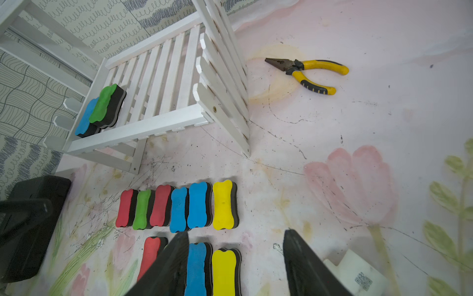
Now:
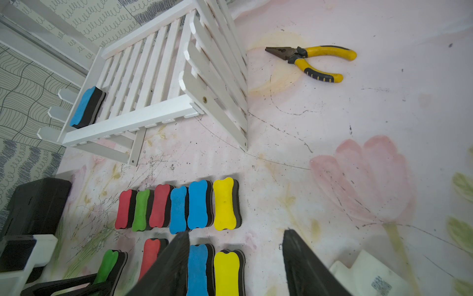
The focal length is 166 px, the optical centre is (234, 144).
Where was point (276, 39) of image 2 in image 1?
[275, 51]
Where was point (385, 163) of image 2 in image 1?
[371, 171]
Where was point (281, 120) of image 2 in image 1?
[278, 127]
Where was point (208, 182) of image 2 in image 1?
[207, 184]
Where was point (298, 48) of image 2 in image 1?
[296, 61]
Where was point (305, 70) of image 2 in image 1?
[301, 82]
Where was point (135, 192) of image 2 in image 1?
[136, 191]
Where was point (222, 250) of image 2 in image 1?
[219, 248]
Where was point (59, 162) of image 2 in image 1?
[58, 160]
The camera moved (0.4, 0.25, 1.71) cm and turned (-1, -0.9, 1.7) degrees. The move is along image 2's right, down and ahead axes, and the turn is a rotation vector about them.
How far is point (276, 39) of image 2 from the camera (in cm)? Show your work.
Match in image 1: (275, 51)
Lens distortion: small, but non-square pixels can throw off triangulation
Estimated depth ≈ 35.0 cm
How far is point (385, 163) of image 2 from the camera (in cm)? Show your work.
Match in image 1: (371, 171)
Lens distortion: small
Corrected for the turn = (371, 171) rotated by (1, 0.9, -1.7) degrees = (376, 164)
Parallax in x = 376 − 385 = -9 px, too small to triangulate
Estimated depth ≈ 20.3 cm
